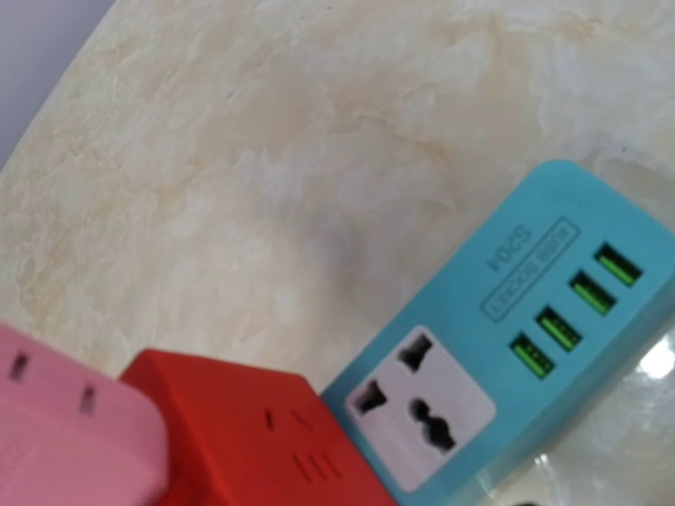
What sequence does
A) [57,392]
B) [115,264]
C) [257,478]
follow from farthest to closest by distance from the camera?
[115,264] > [257,478] > [57,392]

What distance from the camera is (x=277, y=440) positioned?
0.12 m

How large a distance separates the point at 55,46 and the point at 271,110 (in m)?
0.36

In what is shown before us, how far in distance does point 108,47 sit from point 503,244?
0.42 m

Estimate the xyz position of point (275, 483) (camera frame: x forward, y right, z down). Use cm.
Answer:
(10.6, -1.2, 4.8)

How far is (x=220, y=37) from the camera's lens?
0.32 m

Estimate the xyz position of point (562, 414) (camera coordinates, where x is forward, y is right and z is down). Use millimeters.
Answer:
(135, 62, 43)

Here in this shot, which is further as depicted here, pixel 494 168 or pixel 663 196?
pixel 494 168

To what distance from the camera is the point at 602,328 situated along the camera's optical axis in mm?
120

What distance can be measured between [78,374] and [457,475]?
0.09 m

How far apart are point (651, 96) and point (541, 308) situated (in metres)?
0.09

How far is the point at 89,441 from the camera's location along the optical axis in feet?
0.27

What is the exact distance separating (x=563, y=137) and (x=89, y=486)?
17.2 cm

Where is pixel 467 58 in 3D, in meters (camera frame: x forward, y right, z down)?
(0.208, 0.055, -0.079)

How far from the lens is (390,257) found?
0.650 ft

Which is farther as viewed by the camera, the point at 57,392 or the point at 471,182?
the point at 471,182

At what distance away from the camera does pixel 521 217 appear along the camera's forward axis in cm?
14.2

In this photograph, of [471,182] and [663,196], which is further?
[471,182]

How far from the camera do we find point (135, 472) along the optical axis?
8.8cm

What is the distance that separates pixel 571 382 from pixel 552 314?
18 mm

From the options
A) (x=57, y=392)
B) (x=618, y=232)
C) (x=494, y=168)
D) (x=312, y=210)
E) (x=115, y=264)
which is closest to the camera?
(x=57, y=392)

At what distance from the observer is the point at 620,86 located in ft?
0.55

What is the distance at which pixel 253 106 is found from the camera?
0.908ft
